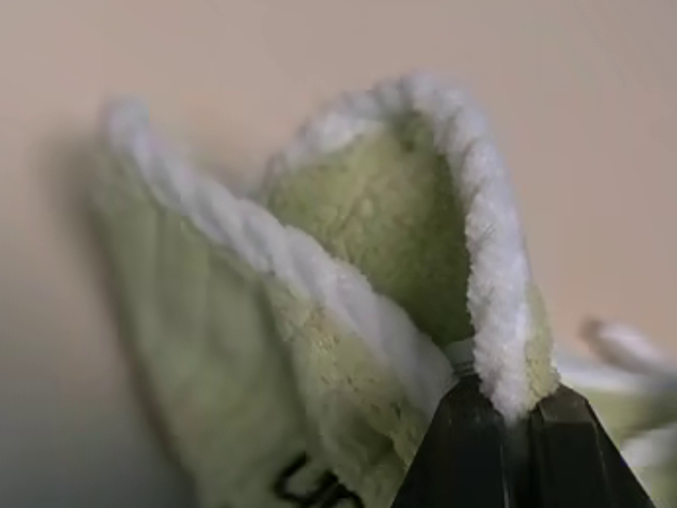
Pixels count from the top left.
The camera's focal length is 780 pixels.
Measured in 3D, the distance from pixel (568, 173) to pixel (12, 405) is 22 cm.
The estimated depth of pixel (540, 183) from the camera is 29 cm.
The range from the camera to pixel (654, 336) is 29 cm.
